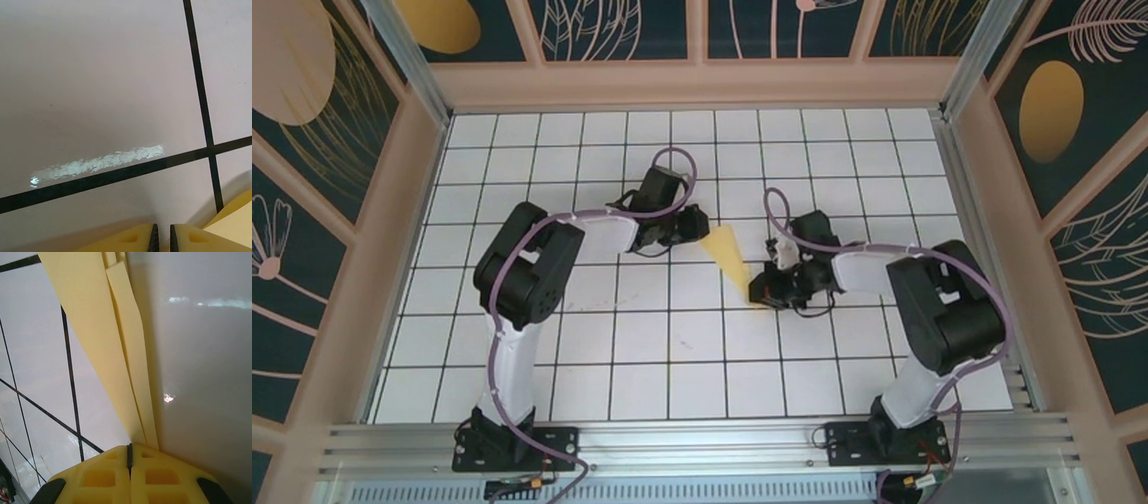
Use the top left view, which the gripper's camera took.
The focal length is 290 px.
Input: Should the hand be moved left or right to match up with the plane at pixel x=250, y=217? Answer in JSON.
Output: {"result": "right"}
Input: how much further does the gripper need to advance to be level with the plane at pixel x=250, y=217
(in cm) Round it. Answer in JSON.
Output: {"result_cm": 2}
